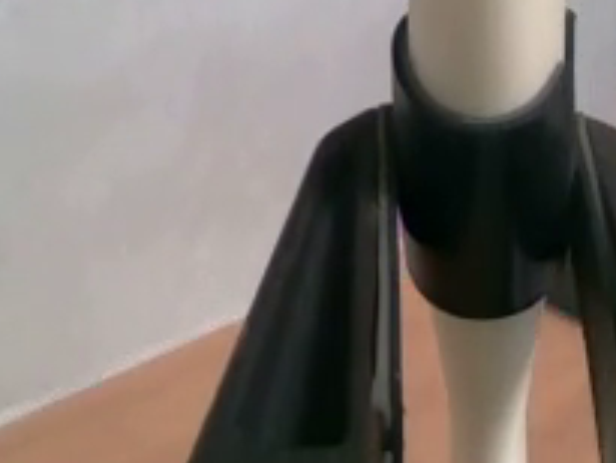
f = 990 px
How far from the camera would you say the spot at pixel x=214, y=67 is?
71.9cm
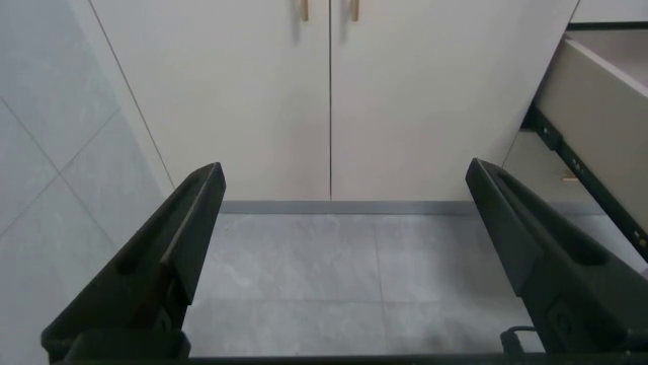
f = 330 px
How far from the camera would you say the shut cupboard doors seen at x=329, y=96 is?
67.9cm
